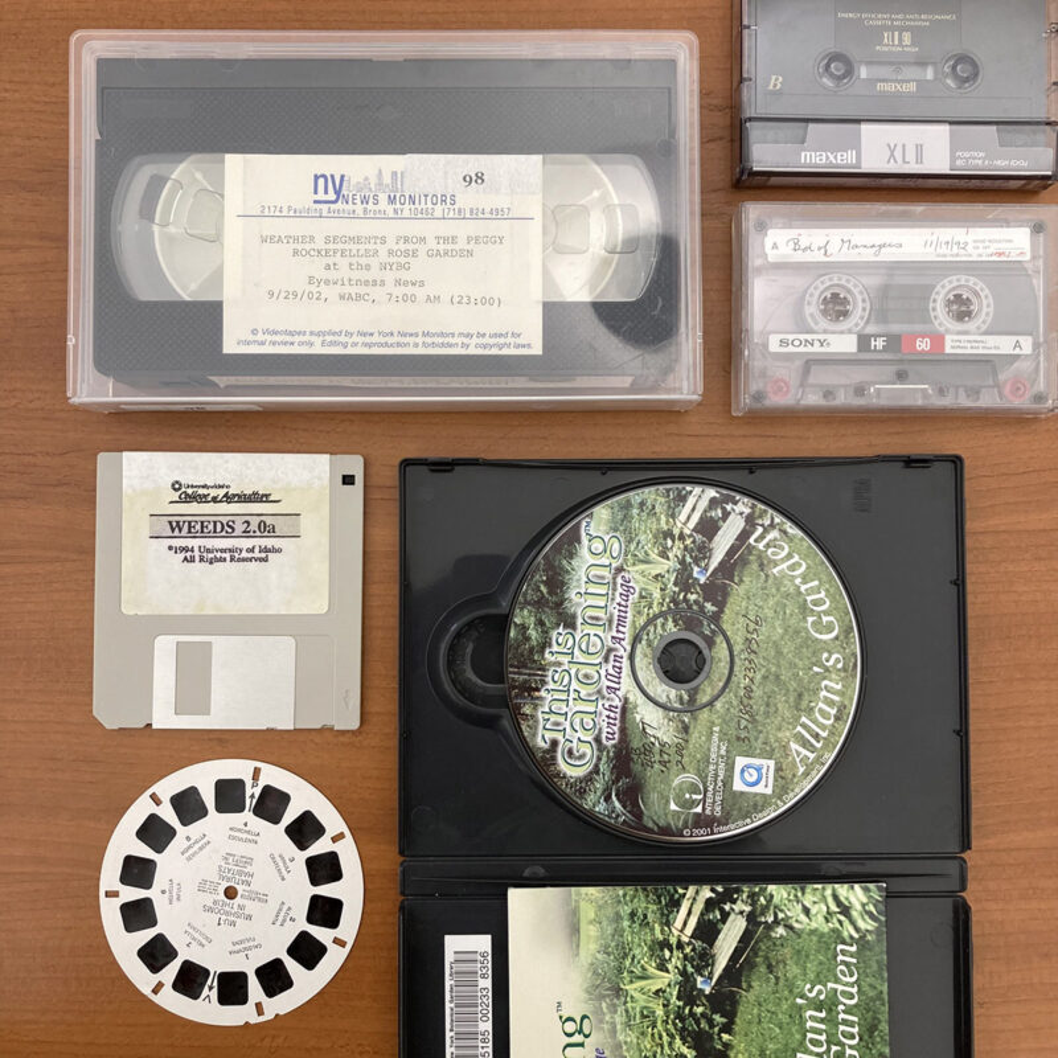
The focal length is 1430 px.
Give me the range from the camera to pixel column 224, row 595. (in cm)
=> 50 cm.
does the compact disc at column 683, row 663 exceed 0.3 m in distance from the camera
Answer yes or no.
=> Yes.
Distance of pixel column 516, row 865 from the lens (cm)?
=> 49 cm.
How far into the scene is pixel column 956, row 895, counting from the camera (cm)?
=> 49 cm.
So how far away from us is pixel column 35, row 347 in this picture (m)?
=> 0.50 m.
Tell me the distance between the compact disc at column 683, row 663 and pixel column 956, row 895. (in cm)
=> 12 cm.
